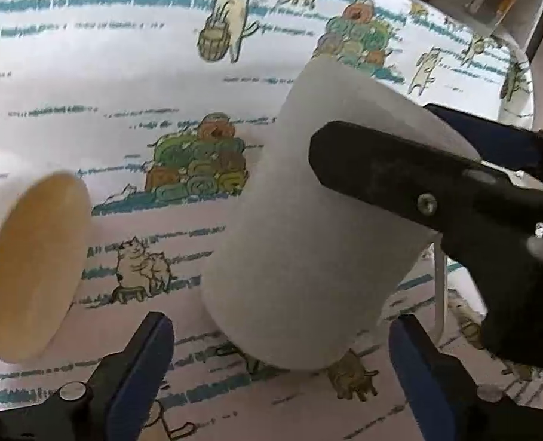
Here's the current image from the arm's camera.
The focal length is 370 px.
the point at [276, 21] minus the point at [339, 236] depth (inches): 3.0
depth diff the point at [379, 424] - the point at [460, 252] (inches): 3.4
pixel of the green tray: not in the image
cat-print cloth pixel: [90, 72]
